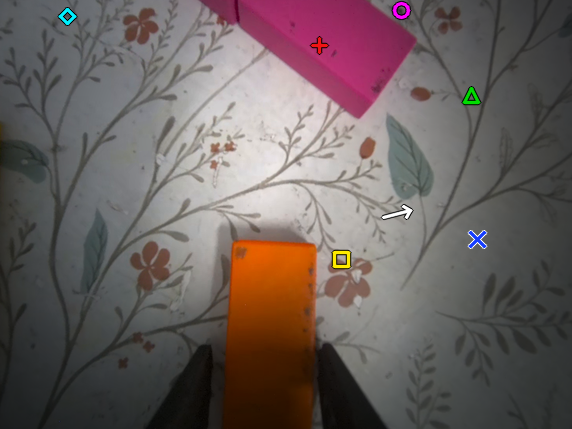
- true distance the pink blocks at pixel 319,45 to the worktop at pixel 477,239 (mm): 91
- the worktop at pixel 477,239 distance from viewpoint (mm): 109
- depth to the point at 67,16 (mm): 95
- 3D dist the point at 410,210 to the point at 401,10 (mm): 77
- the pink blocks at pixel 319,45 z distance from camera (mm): 90
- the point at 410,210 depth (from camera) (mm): 106
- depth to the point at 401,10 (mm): 110
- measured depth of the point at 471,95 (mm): 112
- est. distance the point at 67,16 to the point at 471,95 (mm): 164
